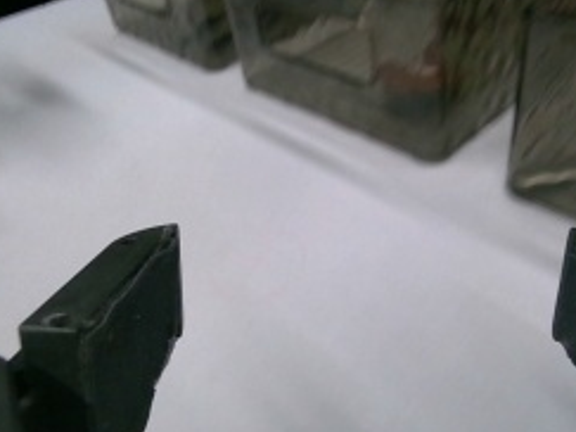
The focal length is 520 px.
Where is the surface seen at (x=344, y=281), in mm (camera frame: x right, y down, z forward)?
(21, 24, 192)

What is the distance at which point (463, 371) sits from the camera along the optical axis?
0.510 feet

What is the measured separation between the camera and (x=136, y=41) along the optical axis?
41.9 centimetres

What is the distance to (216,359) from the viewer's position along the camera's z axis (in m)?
0.18

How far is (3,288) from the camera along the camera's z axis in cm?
22.3

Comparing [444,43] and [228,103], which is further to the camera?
[228,103]

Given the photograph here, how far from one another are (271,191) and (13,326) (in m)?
0.12

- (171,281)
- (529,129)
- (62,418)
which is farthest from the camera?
(529,129)

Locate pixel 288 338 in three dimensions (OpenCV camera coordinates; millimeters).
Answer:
(0, 42, 178)

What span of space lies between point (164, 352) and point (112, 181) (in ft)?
0.67

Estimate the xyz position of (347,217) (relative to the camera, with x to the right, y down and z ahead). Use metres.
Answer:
(0.026, 0.000, 0.219)

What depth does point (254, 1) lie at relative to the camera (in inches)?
10.61

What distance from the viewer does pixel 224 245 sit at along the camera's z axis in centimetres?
21.9

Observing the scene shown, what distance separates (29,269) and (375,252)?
150 mm

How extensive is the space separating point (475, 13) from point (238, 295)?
0.15m

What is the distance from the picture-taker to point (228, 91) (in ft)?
1.08

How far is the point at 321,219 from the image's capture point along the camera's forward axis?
0.22m

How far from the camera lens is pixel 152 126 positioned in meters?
0.31

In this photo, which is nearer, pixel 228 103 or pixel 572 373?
pixel 572 373

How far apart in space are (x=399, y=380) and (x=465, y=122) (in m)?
0.13

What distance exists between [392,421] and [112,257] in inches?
4.07

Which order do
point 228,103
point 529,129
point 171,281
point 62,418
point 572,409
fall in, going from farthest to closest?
point 228,103 > point 529,129 > point 572,409 > point 171,281 > point 62,418

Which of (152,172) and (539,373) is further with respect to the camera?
(152,172)
